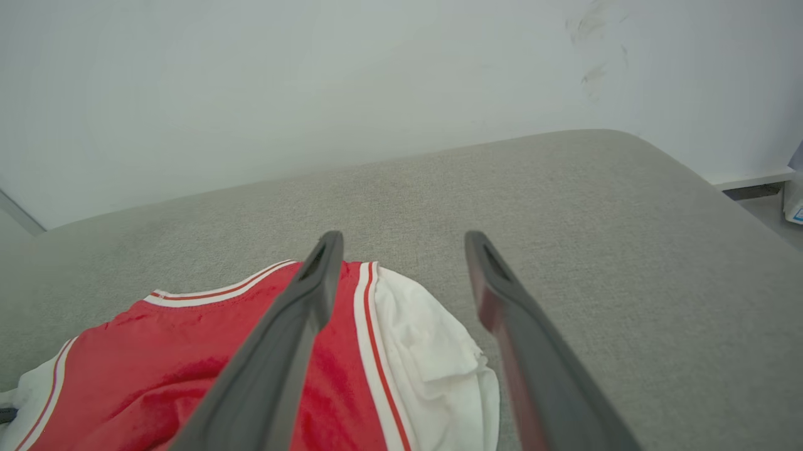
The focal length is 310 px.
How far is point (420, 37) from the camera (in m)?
0.52
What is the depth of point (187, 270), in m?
0.33
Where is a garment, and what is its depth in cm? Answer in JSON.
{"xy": [399, 393], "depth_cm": 19.8}
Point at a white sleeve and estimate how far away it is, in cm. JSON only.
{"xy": [447, 384], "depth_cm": 19.7}
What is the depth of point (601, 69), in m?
0.55
